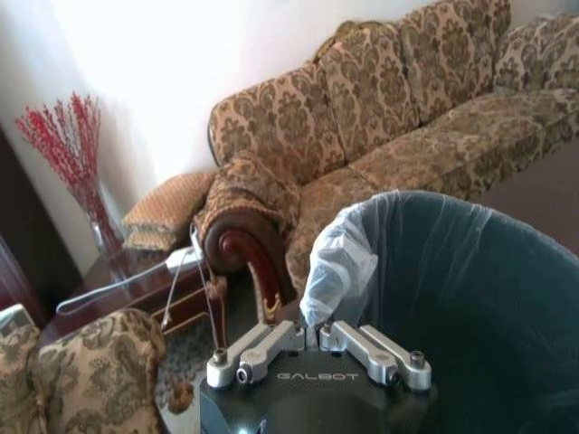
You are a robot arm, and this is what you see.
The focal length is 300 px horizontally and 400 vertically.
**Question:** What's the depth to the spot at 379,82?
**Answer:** 184.4 cm

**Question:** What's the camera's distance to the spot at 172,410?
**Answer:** 101.0 cm

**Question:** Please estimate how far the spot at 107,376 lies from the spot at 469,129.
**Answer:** 179.2 cm

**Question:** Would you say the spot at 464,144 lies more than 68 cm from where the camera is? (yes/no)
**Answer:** yes

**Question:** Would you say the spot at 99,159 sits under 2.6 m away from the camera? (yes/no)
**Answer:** yes

